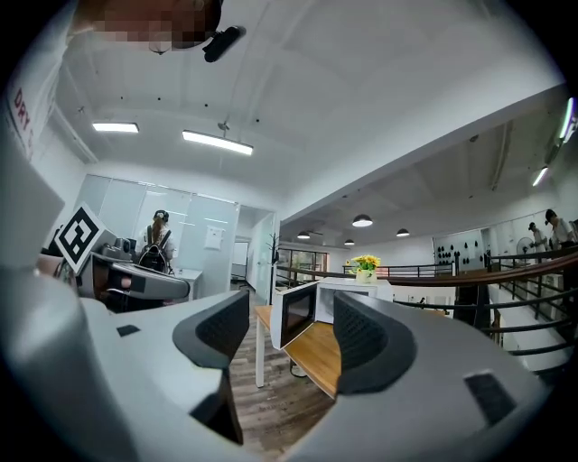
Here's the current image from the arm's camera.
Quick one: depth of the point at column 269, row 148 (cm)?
285.0
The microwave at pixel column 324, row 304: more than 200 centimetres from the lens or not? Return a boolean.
False
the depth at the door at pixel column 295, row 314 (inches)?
21.9
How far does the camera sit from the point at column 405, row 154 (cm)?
100.4
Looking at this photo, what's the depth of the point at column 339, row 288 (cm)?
69.0
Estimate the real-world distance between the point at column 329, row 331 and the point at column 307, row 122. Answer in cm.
316.1
